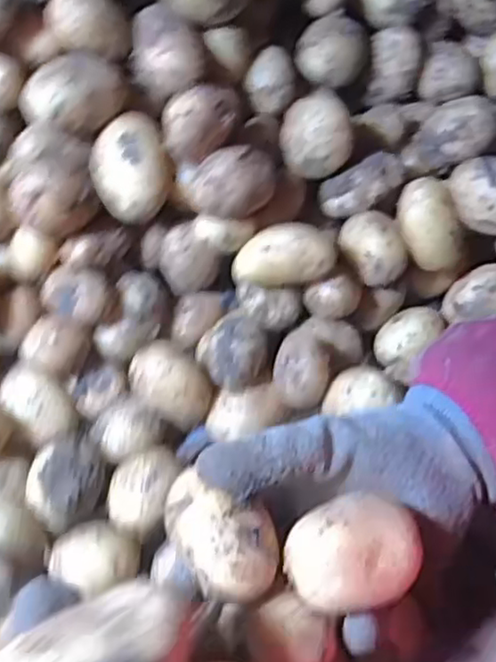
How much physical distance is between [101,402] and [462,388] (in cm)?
25.3

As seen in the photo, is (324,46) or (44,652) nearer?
(44,652)

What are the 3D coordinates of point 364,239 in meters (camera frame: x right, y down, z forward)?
(0.082, -0.064, 0.472)

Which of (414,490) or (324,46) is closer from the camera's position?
(414,490)

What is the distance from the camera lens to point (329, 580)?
0.882 ft

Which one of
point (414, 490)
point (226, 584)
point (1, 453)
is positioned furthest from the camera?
point (1, 453)

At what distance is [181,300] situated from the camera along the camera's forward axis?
0.480 m

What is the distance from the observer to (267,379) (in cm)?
45.4

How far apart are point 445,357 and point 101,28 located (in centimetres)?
30.2

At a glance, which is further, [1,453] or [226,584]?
[1,453]

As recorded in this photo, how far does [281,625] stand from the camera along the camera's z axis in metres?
0.277

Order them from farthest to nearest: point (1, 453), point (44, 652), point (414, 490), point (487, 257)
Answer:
point (487, 257), point (1, 453), point (414, 490), point (44, 652)

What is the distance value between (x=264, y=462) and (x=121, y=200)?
9.29 inches

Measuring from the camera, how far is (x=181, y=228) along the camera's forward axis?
0.460 m

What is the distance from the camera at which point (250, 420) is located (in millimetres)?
451

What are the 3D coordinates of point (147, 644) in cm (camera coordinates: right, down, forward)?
(-3.3, 10.1, 21.5)

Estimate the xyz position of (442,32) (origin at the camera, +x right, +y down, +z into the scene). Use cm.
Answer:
(16.3, -25.0, 56.5)

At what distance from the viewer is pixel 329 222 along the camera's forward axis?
481 mm

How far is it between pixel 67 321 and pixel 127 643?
0.291 m

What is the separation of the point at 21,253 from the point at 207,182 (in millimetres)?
143

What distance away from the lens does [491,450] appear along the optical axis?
1.056 ft

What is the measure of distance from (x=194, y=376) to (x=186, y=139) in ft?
0.504

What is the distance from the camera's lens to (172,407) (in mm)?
447
